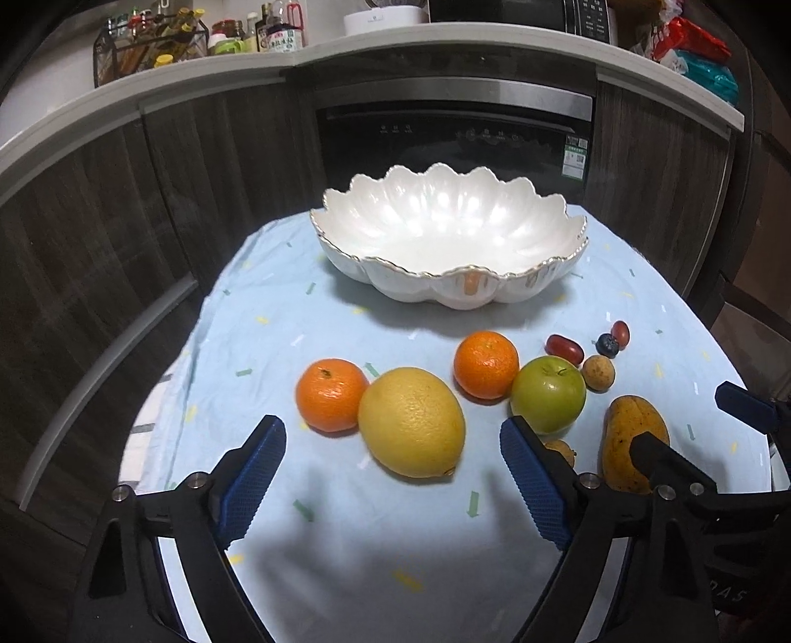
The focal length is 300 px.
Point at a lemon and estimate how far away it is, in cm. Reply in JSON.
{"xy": [410, 420], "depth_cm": 13.7}
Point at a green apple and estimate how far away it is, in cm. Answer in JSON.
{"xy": [548, 391], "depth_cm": 14.9}
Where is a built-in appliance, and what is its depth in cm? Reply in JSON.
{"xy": [514, 128], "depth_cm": 43.4}
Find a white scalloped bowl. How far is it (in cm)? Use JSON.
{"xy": [465, 242], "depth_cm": 34.4}
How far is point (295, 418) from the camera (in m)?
0.19
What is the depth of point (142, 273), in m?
0.37
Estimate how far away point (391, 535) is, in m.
0.13
